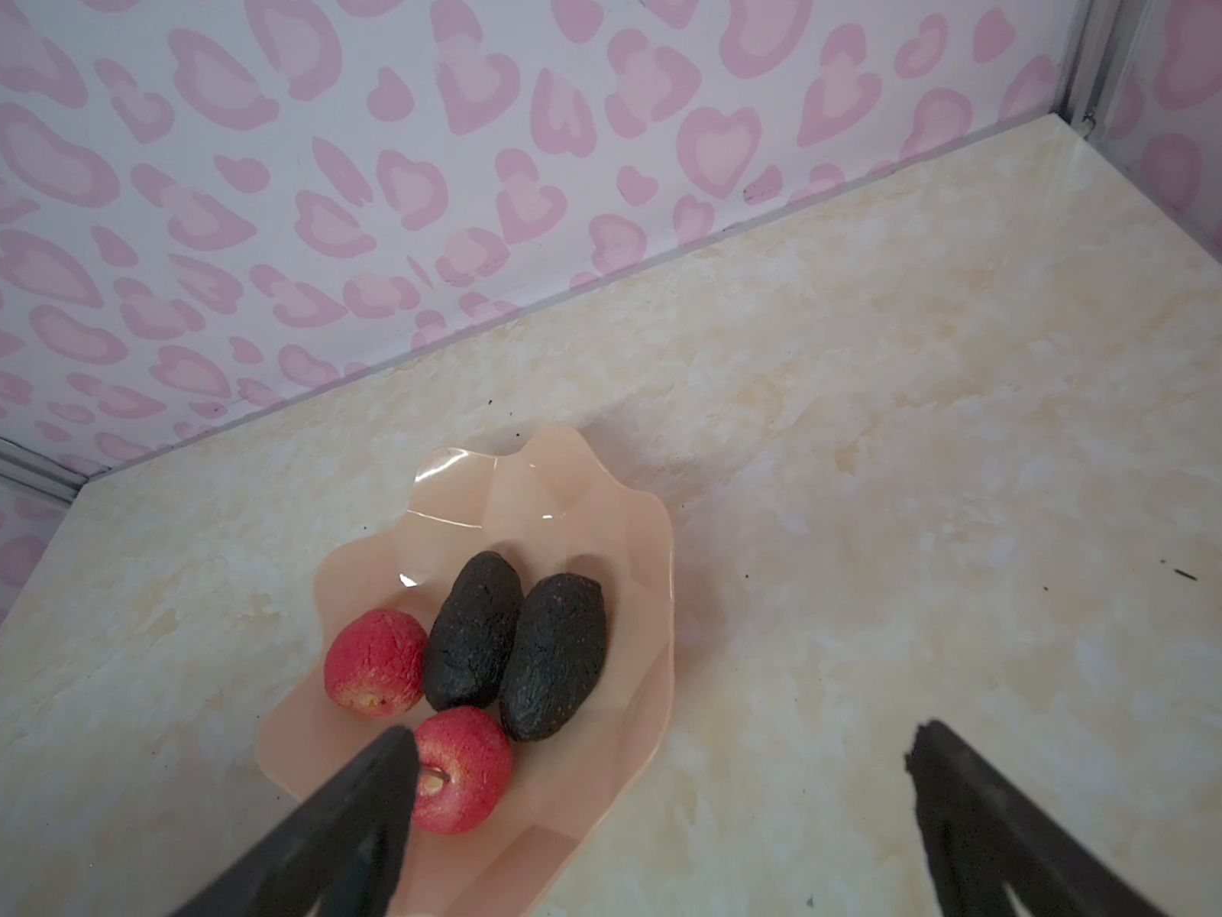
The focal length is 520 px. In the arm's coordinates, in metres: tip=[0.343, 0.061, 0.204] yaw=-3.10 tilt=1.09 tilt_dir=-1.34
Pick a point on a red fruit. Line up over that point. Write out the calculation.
Red fruit: at (462, 743)
Where the gripper would land: (791, 798)
Offset right in the picture ≈ -0.149 m
Offset up in the picture ≈ 0.022 m
Picture right, in the arm's axes = (cos(yaw), sin(yaw)) = (cos(-3.10), sin(-3.10)) = (-0.999, -0.042)
Picture up, in the arm's axes = (-sin(yaw), cos(yaw)) = (0.042, -0.999)
Move = offset right · picture right + offset up · picture up = -0.149 · (-0.999, -0.042) + 0.022 · (0.042, -0.999) = (0.150, -0.016) m
Goal = tip + move = (0.343, 0.061) + (0.150, -0.016) = (0.493, 0.045) m
Length of the move = √(0.150² + (-0.016)²) = 0.151 m
Lined up before the move (within 0.02 m)? 0.151 ≥ 0.02, so no
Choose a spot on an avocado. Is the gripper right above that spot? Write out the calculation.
Avocado: at (554, 670)
Where the gripper would land: (791, 798)
Offset right in the picture ≈ -0.109 m
Offset up in the picture ≈ 0.055 m
Picture right, in the arm's axes = (cos(yaw), sin(yaw)) = (cos(-3.10), sin(-3.10)) = (-0.999, -0.042)
Picture up, in the arm's axes = (-sin(yaw), cos(yaw)) = (0.042, -0.999)
Move = offset right · picture right + offset up · picture up = -0.109 · (-0.999, -0.042) + 0.055 · (0.042, -0.999) = (0.111, -0.050) m
Goal = tip + move = (0.343, 0.061) + (0.111, -0.050) = (0.454, 0.011) m
Length of the move = √(0.111² + (-0.050)²) = 0.122 m
Lined up (within 0.02 m)? 0.122 ≥ 0.02, so no
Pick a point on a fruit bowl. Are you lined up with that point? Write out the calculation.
Fruit bowl: at (538, 504)
Where the gripper would land: (791, 798)
Offset right in the picture ≈ -0.140 m
Offset up in the picture ≈ 0.159 m
Picture right, in the arm's axes = (cos(yaw), sin(yaw)) = (cos(-3.10), sin(-3.10)) = (-0.999, -0.042)
Picture up, in the arm's axes = (-sin(yaw), cos(yaw)) = (0.042, -0.999)
Move = offset right · picture right + offset up · picture up = -0.140 · (-0.999, -0.042) + 0.159 · (0.042, -0.999) = (0.147, -0.153) m
Goal = tip + move = (0.343, 0.061) + (0.147, -0.153) = (0.490, -0.092) m
Length of the move = √(0.147² + (-0.153)²) = 0.212 m
Lined up (within 0.02 m)? 0.212 ≥ 0.02, so no
